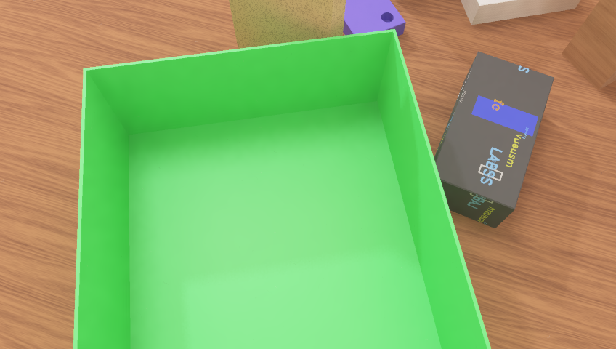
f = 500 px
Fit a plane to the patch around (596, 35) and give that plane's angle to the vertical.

about 0 degrees

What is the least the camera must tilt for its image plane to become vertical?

about 65 degrees

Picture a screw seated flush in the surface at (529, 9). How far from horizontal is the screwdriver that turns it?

about 0 degrees

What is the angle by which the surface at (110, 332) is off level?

about 90 degrees

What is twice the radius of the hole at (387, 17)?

about 1.2 cm

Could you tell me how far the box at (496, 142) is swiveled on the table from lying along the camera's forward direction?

about 24 degrees

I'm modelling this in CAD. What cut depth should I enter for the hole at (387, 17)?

about 1.0 cm

